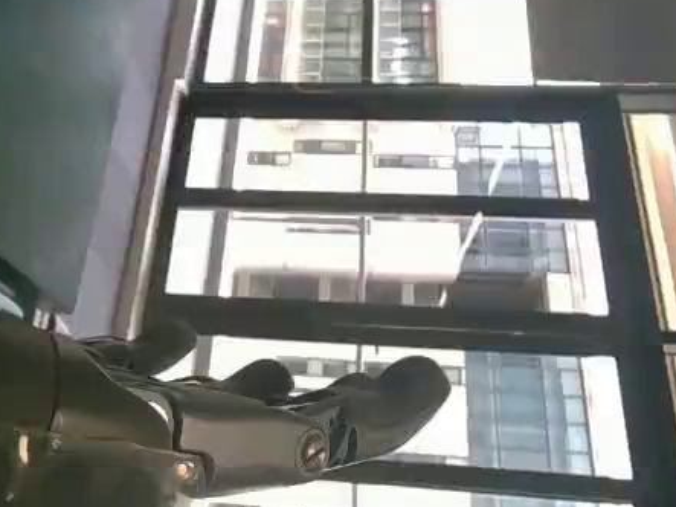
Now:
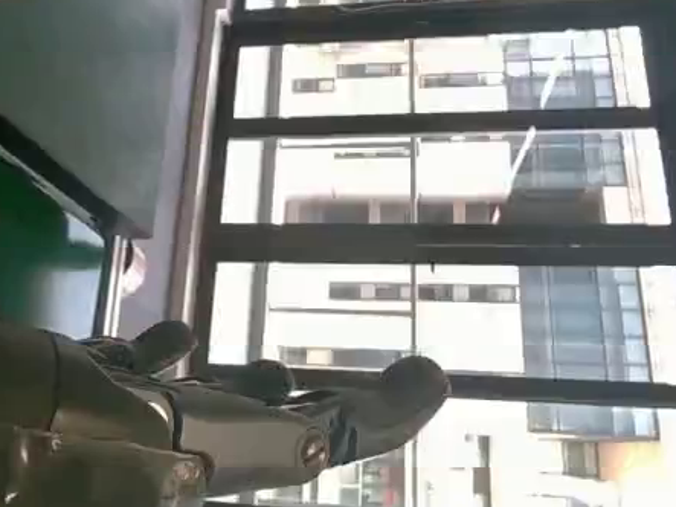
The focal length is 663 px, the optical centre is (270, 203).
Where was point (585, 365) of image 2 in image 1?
[528, 451]
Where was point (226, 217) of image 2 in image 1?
[171, 287]
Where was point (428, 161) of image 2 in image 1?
[378, 239]
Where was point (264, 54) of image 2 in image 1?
[221, 125]
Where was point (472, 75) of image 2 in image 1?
[424, 158]
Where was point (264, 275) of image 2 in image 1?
[209, 349]
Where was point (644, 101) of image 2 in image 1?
[584, 193]
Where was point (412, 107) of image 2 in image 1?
[364, 186]
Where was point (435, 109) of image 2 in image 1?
[386, 189]
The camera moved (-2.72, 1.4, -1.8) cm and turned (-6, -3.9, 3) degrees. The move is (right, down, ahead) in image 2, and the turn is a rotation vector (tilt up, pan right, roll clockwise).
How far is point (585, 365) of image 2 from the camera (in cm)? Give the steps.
In image 1: (528, 451)
Lens distortion: small
Corrected for the turn = (528, 451) rotated by (6, 3.9, -3) degrees = (583, 366)
Parallax in x = 583 - 585 = -2 px, too small to triangulate
Depth by eye ≈ 249.5 cm
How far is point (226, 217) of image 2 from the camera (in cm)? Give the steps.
In image 1: (171, 287)
Lens distortion: small
Corrected for the turn = (171, 287) rotated by (6, 3.9, -3) degrees = (220, 221)
Parallax in x = 220 - 226 = -6 px, too small to triangulate
Depth by eye ≈ 305.0 cm
